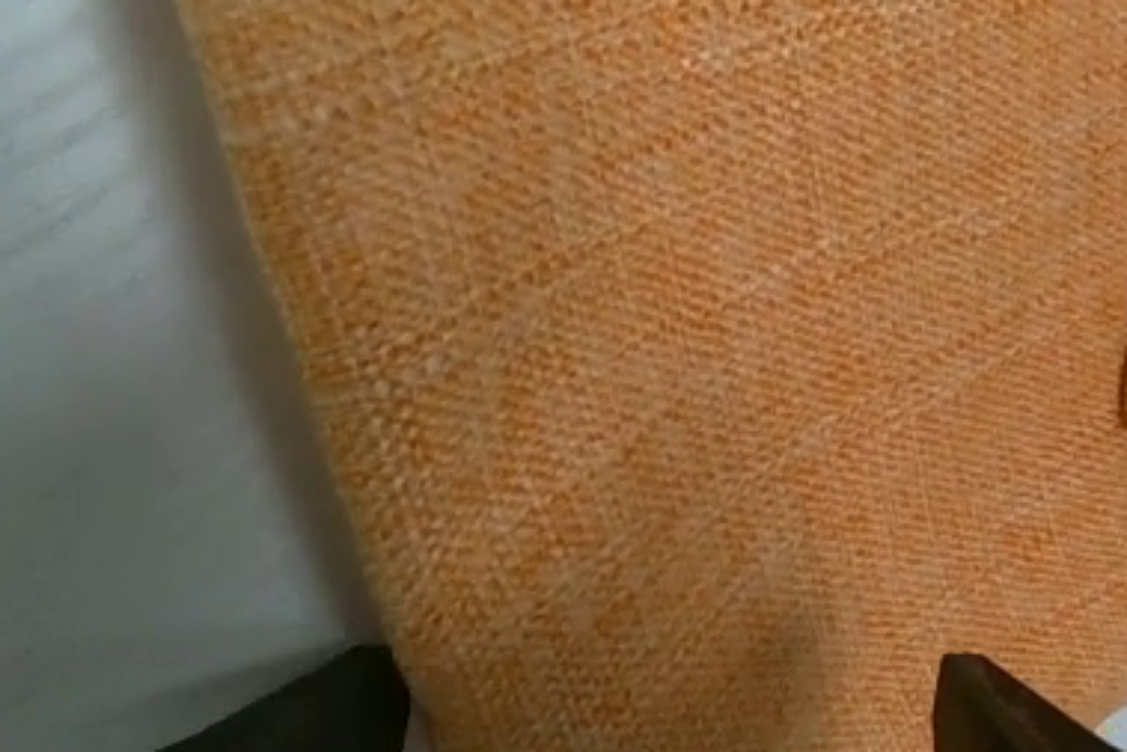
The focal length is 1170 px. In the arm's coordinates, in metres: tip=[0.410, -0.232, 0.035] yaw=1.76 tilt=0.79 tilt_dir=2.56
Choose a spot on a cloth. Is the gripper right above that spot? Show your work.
Cloth: at (715, 179)
Where the gripper would land: (641, 664)
Error right in the picture ~ 0.014 m
Error up in the picture ~ 0.059 m
Picture right, in the arm's axes = (cos(yaw), sin(yaw)) = (cos(1.76), sin(1.76)) = (-0.188, 0.982)
Picture up, in the arm's axes = (-sin(yaw), cos(yaw)) = (-0.982, -0.188)
Move = error right * picture right + error up * picture up = 0.014 * (-0.188, 0.982) + 0.059 * (-0.982, -0.188) = (-0.061, 0.003) m
Goal = tip + move = (0.410, -0.232) + (-0.061, 0.003) = (0.349, -0.229) m
Distance to move = sqrt((-0.061)**2 + 0.003**2) = 0.061 m
Lined up (within 0.02 m)? 0.061 >= 0.02, so no
